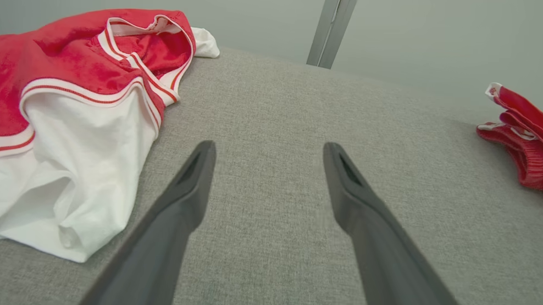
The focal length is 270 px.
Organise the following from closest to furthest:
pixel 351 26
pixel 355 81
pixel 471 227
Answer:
pixel 471 227 → pixel 355 81 → pixel 351 26

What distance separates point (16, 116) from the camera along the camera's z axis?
19.3 cm

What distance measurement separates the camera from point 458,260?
20.7 centimetres

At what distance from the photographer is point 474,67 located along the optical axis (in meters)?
0.733

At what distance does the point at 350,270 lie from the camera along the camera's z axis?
0.185 meters

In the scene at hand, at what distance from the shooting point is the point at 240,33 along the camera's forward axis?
0.703m

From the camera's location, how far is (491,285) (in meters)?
0.199

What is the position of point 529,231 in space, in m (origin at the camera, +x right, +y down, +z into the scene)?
(0.231, 0.071, 0.242)

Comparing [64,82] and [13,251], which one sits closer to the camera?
[13,251]

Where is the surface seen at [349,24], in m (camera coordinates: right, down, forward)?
(0.202, -0.330, 0.675)

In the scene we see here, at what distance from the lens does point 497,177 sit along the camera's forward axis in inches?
11.45

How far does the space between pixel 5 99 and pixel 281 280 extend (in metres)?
0.254

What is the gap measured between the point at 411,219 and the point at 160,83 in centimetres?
25.7

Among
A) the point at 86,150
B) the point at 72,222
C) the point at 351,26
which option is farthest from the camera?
the point at 351,26

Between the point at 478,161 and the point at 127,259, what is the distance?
1.188 ft

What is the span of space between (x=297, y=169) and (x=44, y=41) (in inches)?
9.91

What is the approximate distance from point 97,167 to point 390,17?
727 mm

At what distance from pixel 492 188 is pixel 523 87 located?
0.737 metres

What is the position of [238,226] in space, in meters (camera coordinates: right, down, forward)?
(-0.023, 0.051, 0.189)

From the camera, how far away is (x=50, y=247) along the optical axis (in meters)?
0.150

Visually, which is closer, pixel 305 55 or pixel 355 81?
pixel 355 81

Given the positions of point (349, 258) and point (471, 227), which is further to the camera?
point (471, 227)

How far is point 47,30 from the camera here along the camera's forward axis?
230mm
